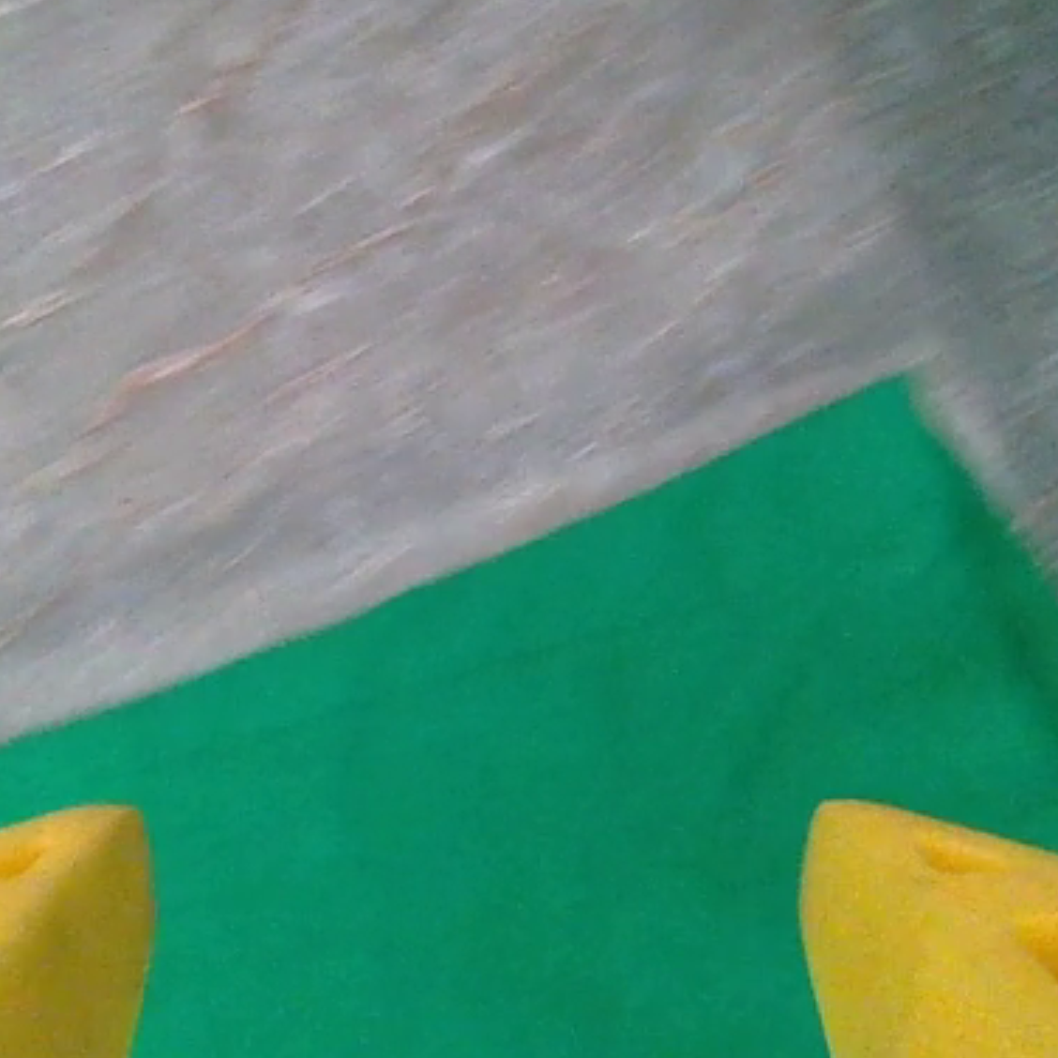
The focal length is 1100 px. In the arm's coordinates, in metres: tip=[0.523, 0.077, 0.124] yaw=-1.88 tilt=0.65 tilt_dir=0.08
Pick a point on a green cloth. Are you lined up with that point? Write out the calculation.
Green cloth: at (479, 828)
Going straight down, the gripper lands at: (633, 722)
Offset right in the image ≈ -0.027 m
Offset up in the image ≈ -0.019 m
Image right, in the arm's axes = (cos(yaw), sin(yaw)) = (cos(-1.88), sin(-1.88)) = (-0.304, -0.953)
Image up, in the arm's axes = (-sin(yaw), cos(yaw)) = (0.953, -0.304)
Move = offset right * image right + offset up * image up = -0.027 * (-0.304, -0.953) + (-0.019) * (0.953, -0.304) = (-0.010, 0.032) m
Goal = tip + move = (0.523, 0.077) + (-0.010, 0.032) = (0.513, 0.109) m
Distance to move = sqrt((-0.010)^2 + 0.032^2) = 0.034 m
Lined up (within 0.02 m)? 0.034 >= 0.02, so no
